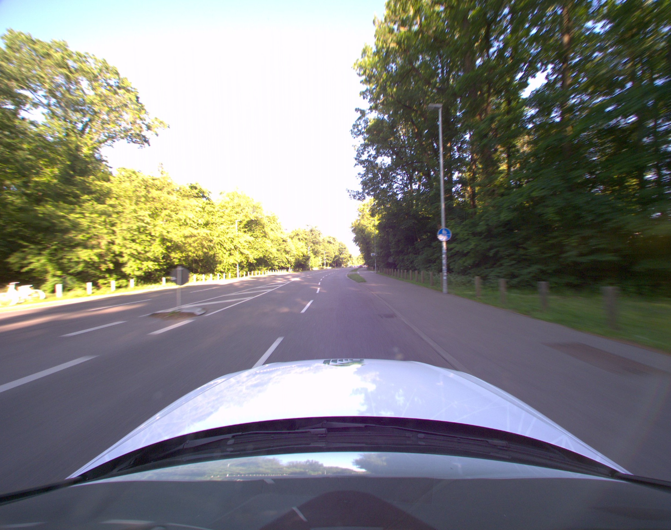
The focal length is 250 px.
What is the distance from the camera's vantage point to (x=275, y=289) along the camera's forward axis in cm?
1620

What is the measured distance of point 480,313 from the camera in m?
6.90

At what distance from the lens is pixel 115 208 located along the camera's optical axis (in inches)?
788

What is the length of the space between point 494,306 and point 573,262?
518 centimetres

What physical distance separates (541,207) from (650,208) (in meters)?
3.39

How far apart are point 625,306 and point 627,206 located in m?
5.29

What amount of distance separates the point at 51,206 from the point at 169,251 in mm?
8682

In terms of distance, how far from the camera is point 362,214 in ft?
211

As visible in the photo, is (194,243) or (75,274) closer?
(75,274)

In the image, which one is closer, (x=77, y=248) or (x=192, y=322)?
(x=192, y=322)

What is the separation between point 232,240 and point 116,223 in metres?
14.4

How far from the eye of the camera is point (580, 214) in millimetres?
10374

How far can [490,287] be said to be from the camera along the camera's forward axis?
11.0m

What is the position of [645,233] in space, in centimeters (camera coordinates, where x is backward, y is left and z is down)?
(-702, -854, -84)

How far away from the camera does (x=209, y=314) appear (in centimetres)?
809

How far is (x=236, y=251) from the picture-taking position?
36067 mm

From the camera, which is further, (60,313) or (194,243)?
(194,243)

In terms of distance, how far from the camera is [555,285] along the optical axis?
10106mm

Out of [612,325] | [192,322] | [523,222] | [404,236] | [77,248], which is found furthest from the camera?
[404,236]

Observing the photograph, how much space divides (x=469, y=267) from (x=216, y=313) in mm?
14092

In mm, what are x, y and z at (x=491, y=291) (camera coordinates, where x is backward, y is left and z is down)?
(-10667, -6429, 1152)

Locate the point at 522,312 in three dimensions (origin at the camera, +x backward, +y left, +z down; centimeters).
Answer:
(-684, -495, 132)

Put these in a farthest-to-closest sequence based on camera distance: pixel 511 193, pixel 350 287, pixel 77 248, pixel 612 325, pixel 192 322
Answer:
pixel 77 248 → pixel 350 287 → pixel 511 193 → pixel 192 322 → pixel 612 325
